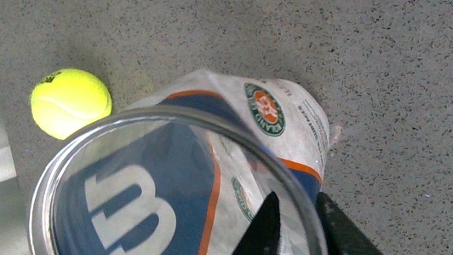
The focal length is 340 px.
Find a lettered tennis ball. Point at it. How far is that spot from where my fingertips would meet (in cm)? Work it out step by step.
Where the fingertips would meet: pixel (289, 206), depth ≈ 10.2 cm
Lettered tennis ball: pixel (70, 99), depth ≈ 30.2 cm
Ahead = object depth - fingertip depth = 30.2 - 10.2 = 20.0 cm
Right of the fingertips ≈ -17.9 cm
Down from the fingertips ≈ -5.3 cm
Straight-line distance = sqrt(ahead^2 + right^2 + down^2) = sqrt(20.0^2 + (-17.9)^2 + (-5.3)^2) = 27.4 cm
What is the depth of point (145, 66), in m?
0.327
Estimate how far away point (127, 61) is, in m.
0.334
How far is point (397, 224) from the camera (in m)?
0.269
